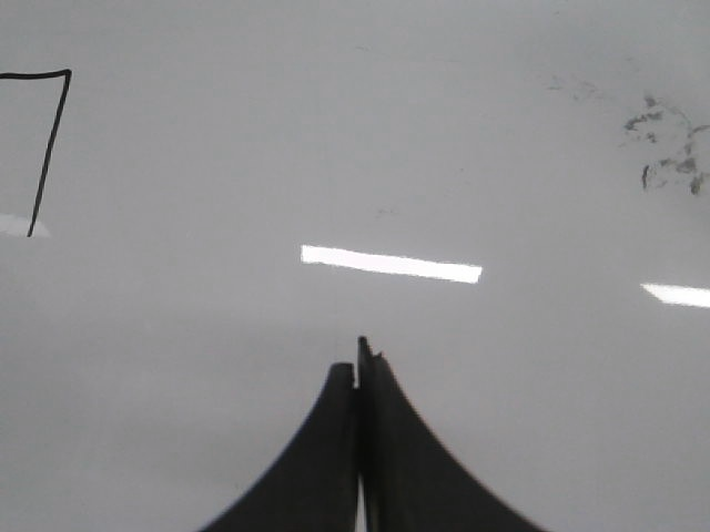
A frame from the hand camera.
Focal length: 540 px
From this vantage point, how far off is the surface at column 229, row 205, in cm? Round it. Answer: 33
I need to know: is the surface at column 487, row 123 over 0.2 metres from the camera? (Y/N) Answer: Y
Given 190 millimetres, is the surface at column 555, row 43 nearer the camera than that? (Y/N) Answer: N
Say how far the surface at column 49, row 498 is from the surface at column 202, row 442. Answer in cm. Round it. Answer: 9
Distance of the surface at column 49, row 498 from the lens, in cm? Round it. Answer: 32
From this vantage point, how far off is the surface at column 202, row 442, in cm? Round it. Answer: 32
